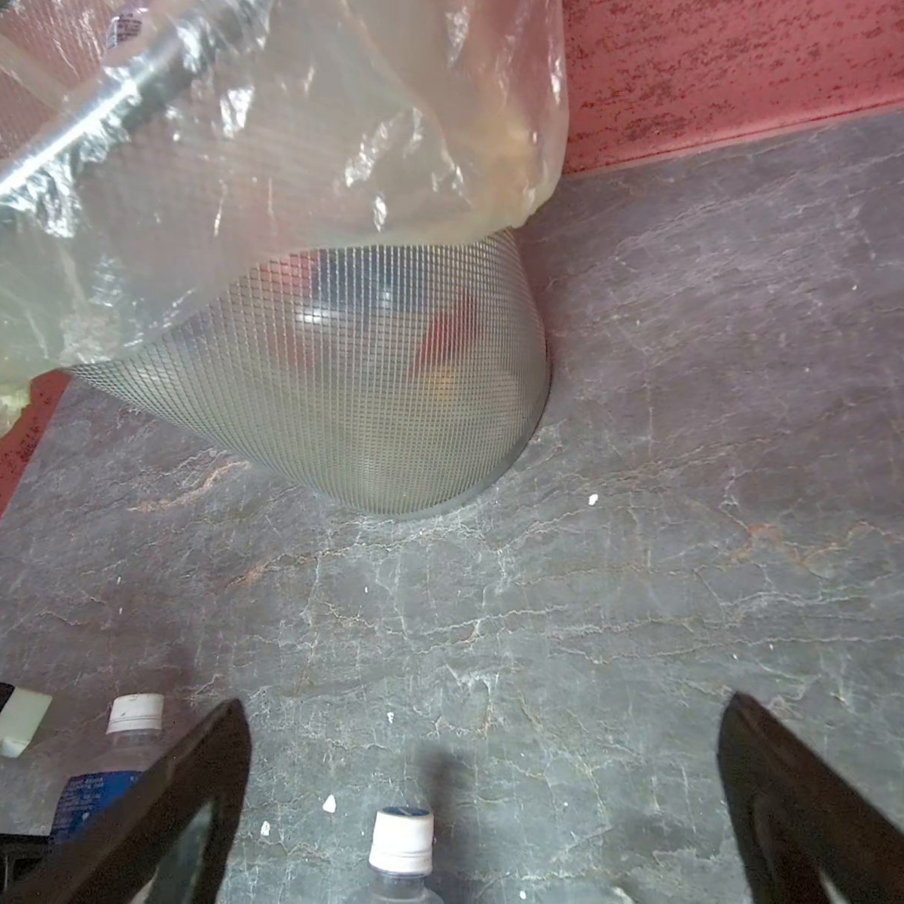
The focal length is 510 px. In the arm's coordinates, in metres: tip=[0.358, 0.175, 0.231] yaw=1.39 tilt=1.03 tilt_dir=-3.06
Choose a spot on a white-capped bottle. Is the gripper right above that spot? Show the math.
White-capped bottle: at (403, 823)
Going straight down, the gripper lands at: (632, 734)
Offset right in the image ≈ -0.110 m
Offset up in the image ≈ -0.035 m
Image right, in the arm's axes = (cos(yaw), sin(yaw)) = (cos(1.39), sin(1.39)) = (0.180, 0.984)
Image up, in the arm's axes = (-sin(yaw), cos(yaw)) = (-0.984, 0.180)
Move = offset right × image right + offset up × image up = -0.110 × (0.180, 0.984) + (-0.035) × (-0.984, 0.180) = (0.015, -0.115) m
New position = tip + move = (0.358, 0.175) + (0.015, -0.115) = (0.373, 0.060) m
Distance to move = √(0.015² + (-0.115)²) = 0.116 m
Lined up (within 0.02 m)? 0.116 ≥ 0.02, so no
